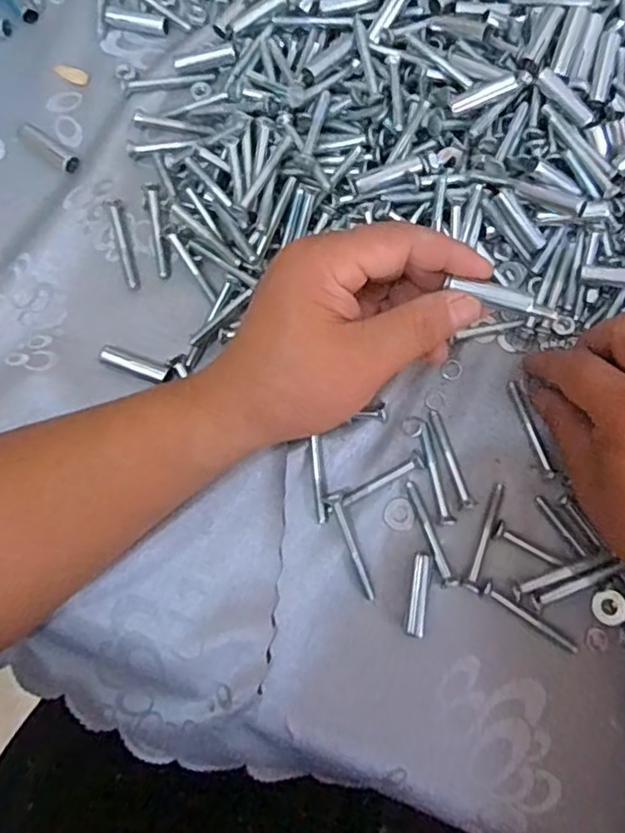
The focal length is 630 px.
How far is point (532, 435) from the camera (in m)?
0.340
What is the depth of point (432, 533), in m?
0.326
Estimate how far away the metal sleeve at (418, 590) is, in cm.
32.0
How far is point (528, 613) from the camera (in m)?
0.314
